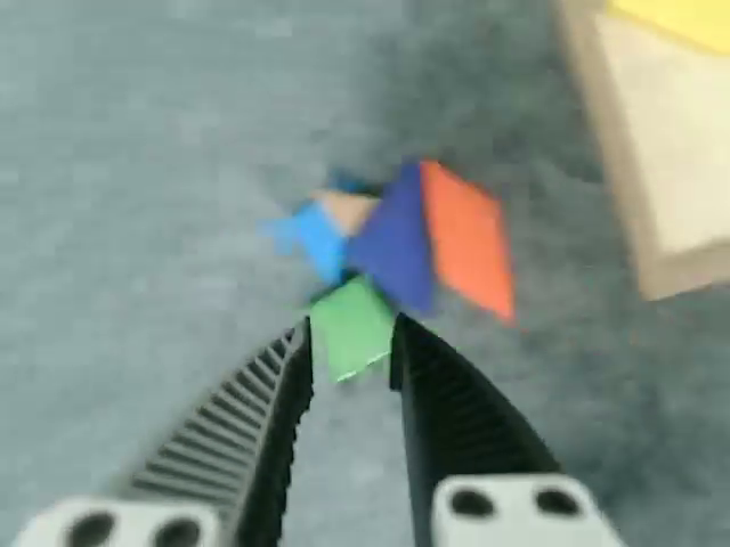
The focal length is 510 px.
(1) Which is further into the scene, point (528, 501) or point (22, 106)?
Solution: point (22, 106)
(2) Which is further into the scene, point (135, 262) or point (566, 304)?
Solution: point (135, 262)
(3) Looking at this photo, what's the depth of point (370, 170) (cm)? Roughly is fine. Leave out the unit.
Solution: 23
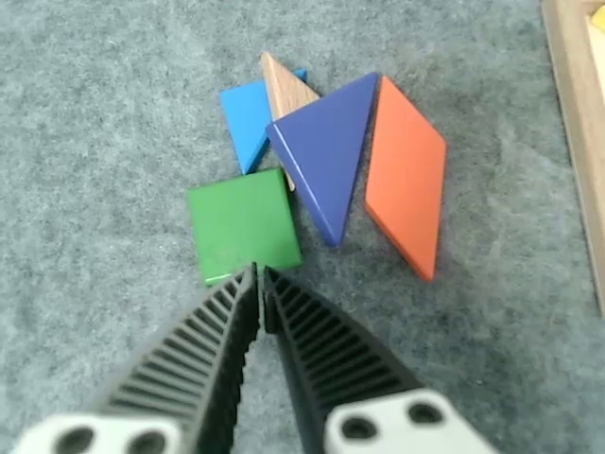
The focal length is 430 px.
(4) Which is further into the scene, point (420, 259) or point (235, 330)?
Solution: point (420, 259)
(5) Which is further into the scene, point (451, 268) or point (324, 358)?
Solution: point (451, 268)
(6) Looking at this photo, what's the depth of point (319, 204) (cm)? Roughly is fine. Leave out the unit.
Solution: 14
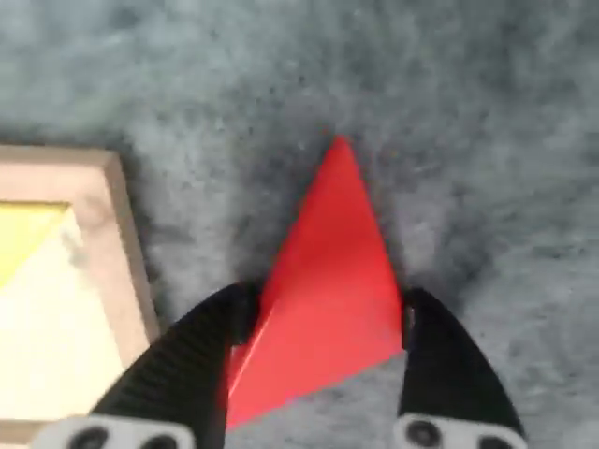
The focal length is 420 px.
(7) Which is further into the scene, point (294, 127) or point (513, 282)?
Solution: point (513, 282)
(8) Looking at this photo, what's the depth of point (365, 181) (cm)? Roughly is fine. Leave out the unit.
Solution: 10
